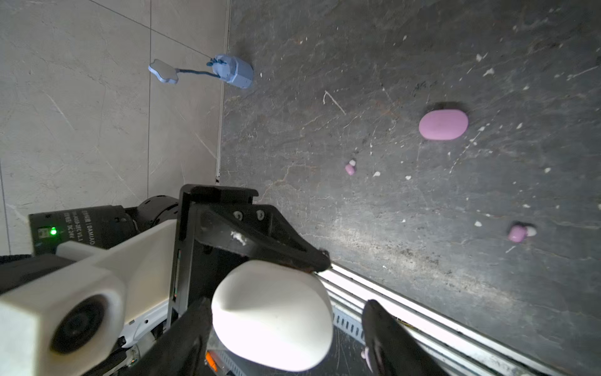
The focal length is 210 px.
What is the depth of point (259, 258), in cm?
11.4
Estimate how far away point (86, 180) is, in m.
0.501
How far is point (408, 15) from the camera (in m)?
0.348
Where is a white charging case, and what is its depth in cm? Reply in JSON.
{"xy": [273, 315], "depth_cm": 9.8}
